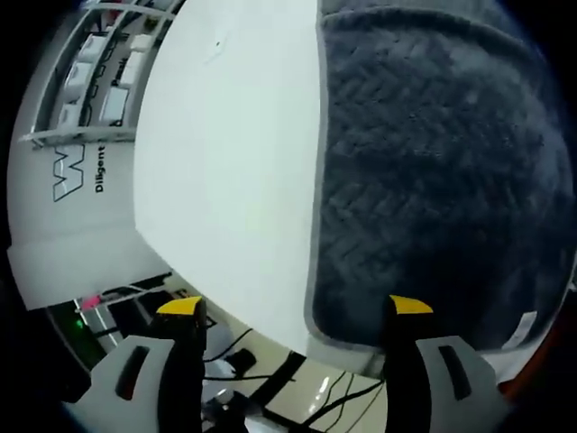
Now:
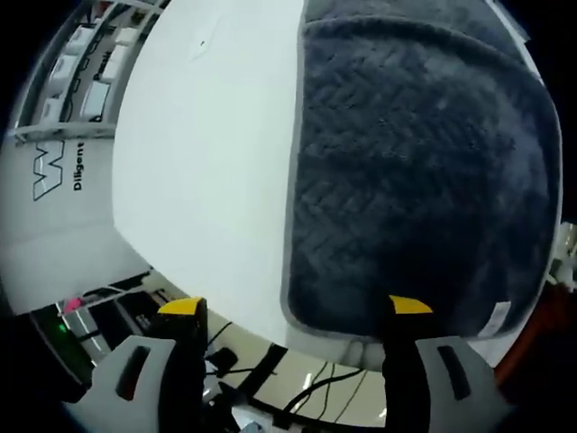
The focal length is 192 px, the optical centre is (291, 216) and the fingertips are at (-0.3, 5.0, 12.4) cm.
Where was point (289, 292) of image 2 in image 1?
[314, 303]
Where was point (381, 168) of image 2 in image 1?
[415, 167]
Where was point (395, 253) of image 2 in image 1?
[426, 259]
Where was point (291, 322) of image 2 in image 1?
[314, 333]
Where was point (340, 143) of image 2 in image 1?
[370, 141]
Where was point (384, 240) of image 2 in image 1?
[415, 244]
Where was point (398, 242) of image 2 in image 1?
[430, 247]
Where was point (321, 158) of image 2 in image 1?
[349, 157]
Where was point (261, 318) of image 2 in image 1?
[283, 327]
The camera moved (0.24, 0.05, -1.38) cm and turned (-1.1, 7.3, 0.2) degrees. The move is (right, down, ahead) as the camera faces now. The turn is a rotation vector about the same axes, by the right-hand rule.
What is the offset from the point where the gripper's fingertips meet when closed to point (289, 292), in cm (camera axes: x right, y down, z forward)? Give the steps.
Match in image 1: (314, 303)
Lens distortion: small
With the camera's turn undone = (314, 303) rotated by (1.1, -7.3, -0.2) degrees = (290, 298)
Disparity in y = 298 - 292 = 6 px, too small to triangulate
Estimated depth ~ 20.6 cm
Right of the camera ~ -0.2 cm
Down from the camera ~ 8.7 cm
From the fingertips = (right, down, depth) - fingertips = (-0.2, 8.7, 20.6) - (-0.3, 5.0, 12.4) = (0.1, 3.7, 8.2) cm
Would the fingertips close on that exact spot? no
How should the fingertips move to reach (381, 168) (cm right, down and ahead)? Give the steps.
Match in image 1: (415, 167)
Lens distortion: too large to triangulate
Estimated depth ~ 14.5 cm
Right of the camera ~ 7.6 cm
Down from the camera ~ -4.0 cm
From the fingertips = (right, down, depth) - fingertips = (7.6, -4.0, 14.5) - (-0.3, 5.0, 12.4) = (7.9, -9.0, 2.1) cm
Would the fingertips close on that exact spot? no
